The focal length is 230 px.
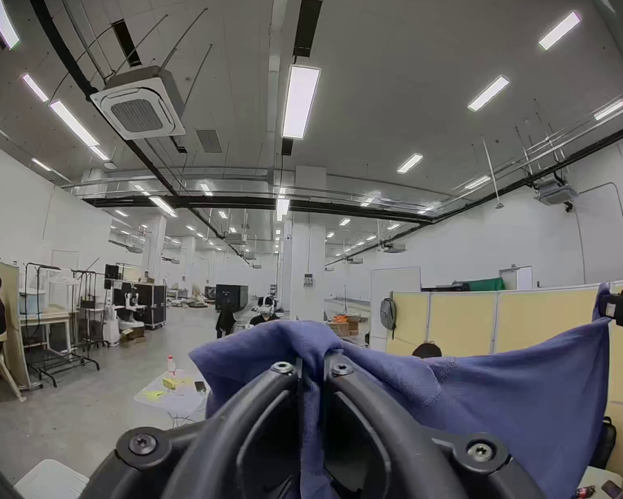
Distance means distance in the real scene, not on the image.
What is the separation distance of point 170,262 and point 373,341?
22.044 ft

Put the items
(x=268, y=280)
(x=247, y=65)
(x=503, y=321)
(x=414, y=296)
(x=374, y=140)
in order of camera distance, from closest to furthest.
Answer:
(x=503, y=321) < (x=414, y=296) < (x=247, y=65) < (x=374, y=140) < (x=268, y=280)

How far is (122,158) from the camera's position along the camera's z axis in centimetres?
501.2

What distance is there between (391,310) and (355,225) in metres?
5.090

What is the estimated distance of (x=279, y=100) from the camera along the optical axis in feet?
13.583

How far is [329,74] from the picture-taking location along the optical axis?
3614 millimetres

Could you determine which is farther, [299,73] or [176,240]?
[176,240]

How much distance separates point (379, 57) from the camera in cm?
308.5

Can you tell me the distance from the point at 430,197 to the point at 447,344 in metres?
7.140

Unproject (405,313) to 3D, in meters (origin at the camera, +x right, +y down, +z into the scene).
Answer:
(1.265, 0.868, 2.879)

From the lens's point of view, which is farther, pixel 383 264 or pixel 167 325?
pixel 383 264

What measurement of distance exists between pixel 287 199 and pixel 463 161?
5443mm

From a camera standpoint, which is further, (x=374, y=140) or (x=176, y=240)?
(x=176, y=240)

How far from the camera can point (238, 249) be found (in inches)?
290.68

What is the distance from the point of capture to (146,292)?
16.562 ft

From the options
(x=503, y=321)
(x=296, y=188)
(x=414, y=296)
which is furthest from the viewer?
(x=296, y=188)

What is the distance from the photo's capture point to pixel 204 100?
407.7 cm

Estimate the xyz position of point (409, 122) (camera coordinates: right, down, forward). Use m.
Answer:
(2.323, -3.048, 4.680)

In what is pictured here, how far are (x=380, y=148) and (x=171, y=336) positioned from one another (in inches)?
289.25

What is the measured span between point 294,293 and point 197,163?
5042mm

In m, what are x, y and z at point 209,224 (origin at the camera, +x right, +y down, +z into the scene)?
(-3.346, -0.820, 7.134)

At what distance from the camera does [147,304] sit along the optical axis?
497.5 cm

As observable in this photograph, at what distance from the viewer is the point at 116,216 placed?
5.664m
